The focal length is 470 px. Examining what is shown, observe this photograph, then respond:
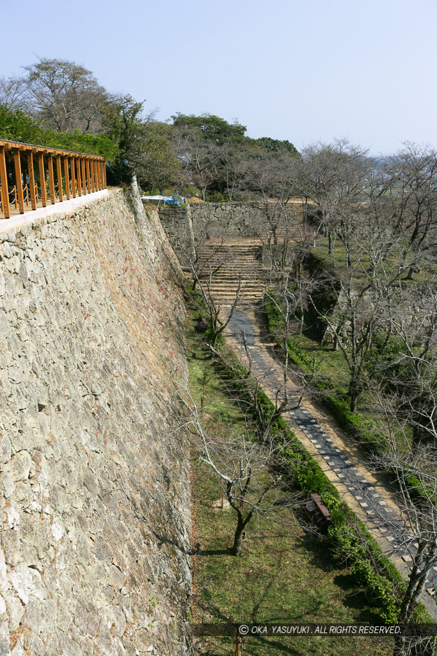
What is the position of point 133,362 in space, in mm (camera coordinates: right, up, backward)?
(-2147, -880, -11734)

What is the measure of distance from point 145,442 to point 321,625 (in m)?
5.19

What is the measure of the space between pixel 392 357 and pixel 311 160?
24545mm

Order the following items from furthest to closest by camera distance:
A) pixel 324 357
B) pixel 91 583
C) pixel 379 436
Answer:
1. pixel 324 357
2. pixel 379 436
3. pixel 91 583

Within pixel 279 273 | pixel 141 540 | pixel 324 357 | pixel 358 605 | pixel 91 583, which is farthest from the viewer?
pixel 279 273

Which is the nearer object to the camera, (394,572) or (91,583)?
(91,583)

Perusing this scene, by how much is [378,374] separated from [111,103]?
2398cm

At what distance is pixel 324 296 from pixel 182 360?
9851 mm

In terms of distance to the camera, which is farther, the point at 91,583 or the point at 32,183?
the point at 32,183

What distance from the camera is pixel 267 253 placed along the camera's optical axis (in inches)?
1178

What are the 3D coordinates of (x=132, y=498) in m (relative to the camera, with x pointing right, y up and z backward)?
(-1.57, -3.08, -8.45)

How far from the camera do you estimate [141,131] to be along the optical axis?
76.3ft

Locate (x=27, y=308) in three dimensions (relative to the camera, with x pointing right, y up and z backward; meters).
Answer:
(-2.91, 0.30, -7.07)

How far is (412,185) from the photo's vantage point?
27797 mm

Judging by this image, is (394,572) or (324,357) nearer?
(394,572)

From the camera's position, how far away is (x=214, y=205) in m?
34.2

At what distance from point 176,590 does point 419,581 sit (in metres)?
4.39

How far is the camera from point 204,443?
9312 mm

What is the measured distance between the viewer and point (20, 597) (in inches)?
187

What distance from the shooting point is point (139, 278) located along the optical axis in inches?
689

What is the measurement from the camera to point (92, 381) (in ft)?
28.5

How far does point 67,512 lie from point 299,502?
7.44 meters

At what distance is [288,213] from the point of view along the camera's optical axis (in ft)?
102
